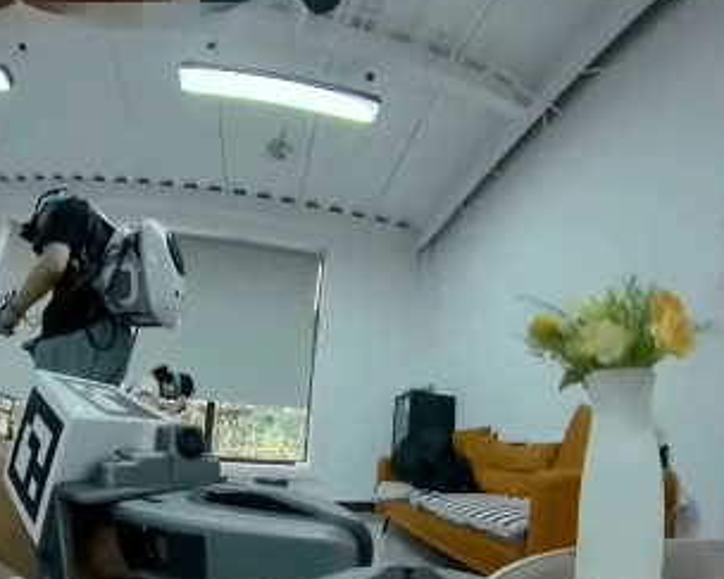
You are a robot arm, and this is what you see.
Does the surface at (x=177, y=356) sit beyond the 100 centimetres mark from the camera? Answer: Yes
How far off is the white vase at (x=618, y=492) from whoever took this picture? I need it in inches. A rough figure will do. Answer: 10 inches, roughly.
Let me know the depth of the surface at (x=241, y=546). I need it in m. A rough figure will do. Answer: Roughly 0.11 metres.
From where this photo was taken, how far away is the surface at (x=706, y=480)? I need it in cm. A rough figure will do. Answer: Around 78 centimetres.
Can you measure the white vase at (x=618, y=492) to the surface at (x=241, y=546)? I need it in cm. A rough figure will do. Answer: They're about 35 centimetres apart.
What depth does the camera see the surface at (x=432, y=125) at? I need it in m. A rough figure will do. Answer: Roughly 2.71 metres.
